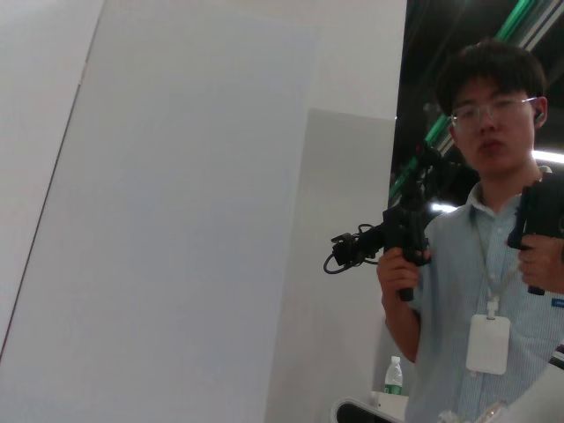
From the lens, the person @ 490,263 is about 95.6 cm away.
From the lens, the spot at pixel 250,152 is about 85.6 cm away.
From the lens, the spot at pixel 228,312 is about 80.5 cm away.
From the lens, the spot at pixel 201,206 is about 82.7 cm away.
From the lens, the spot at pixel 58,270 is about 77.6 cm away.
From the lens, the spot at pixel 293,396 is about 158.8 cm away.
